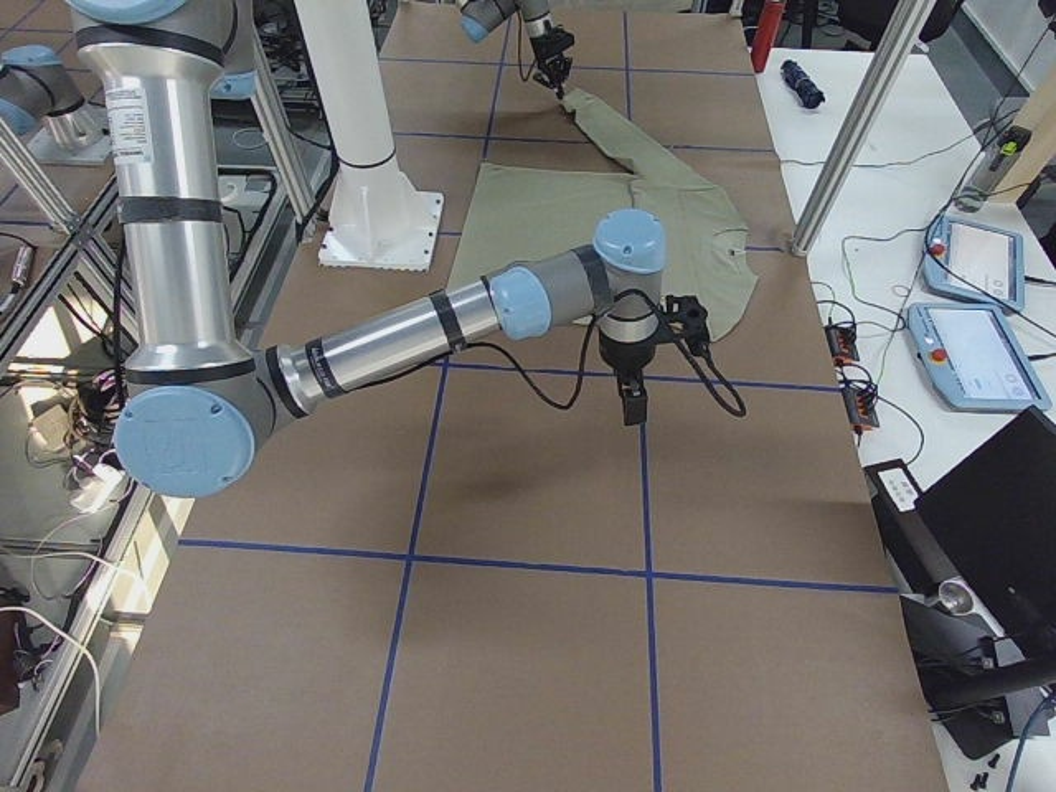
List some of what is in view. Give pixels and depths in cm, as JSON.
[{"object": "red cylinder bottle", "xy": [768, 27], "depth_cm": 199.0}, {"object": "aluminium frame post", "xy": [870, 114], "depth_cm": 113.3}, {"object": "dark folded umbrella", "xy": [810, 96], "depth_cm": 196.5}, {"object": "black laptop", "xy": [974, 555], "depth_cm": 92.2}]
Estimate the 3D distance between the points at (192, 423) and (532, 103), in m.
1.559
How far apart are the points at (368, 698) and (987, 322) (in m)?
1.552
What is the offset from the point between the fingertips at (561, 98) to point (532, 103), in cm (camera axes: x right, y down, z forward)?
-8.6, 0.0, 3.2
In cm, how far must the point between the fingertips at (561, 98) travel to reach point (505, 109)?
16.8
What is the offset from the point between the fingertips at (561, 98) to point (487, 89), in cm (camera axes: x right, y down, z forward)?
-22.2, -6.5, 8.4
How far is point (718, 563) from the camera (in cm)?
101.8
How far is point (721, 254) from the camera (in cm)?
143.8
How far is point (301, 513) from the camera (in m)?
1.066
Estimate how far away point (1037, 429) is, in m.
0.779
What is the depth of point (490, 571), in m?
1.008
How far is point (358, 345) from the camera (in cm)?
74.1
